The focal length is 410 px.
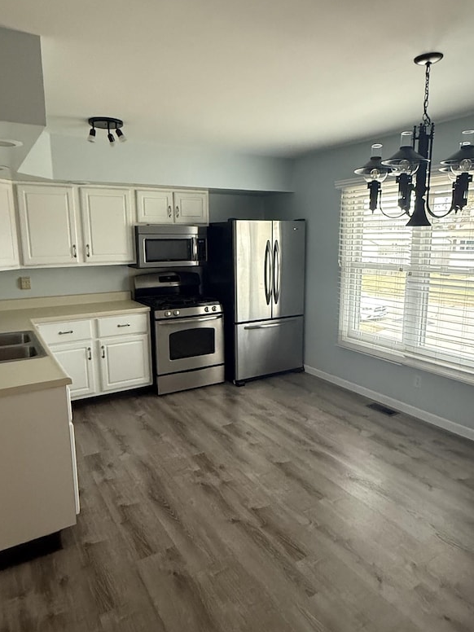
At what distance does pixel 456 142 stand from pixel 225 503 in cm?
304

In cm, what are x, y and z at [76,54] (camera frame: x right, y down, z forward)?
(-76, -123, 192)

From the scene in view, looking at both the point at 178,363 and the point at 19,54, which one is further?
the point at 178,363

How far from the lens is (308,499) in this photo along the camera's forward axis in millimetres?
2507

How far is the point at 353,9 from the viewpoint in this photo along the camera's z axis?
1546 mm

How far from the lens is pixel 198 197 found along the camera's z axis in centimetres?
447

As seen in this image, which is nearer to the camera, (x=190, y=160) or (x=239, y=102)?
(x=239, y=102)

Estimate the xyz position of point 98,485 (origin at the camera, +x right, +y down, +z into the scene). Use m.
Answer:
(-0.89, 1.09, 2.68)

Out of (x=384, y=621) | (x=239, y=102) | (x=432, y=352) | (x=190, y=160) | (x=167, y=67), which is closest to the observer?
(x=384, y=621)

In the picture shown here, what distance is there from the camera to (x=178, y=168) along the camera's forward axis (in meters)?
4.01

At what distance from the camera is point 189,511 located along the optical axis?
2422 mm

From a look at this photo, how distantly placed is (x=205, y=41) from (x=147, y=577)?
2448 mm

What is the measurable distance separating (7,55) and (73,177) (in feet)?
6.28

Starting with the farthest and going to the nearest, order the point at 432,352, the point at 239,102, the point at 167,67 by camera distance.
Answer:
the point at 432,352
the point at 239,102
the point at 167,67

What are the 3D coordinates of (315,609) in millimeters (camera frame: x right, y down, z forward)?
(332, 1239, 1757)

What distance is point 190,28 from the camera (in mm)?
1677

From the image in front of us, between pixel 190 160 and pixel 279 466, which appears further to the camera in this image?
pixel 190 160

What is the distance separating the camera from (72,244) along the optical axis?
3.85 metres

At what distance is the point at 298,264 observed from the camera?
15.1 feet

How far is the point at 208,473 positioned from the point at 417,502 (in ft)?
4.30

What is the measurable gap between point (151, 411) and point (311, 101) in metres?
2.85

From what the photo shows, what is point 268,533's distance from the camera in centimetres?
223

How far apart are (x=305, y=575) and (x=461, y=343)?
212 centimetres
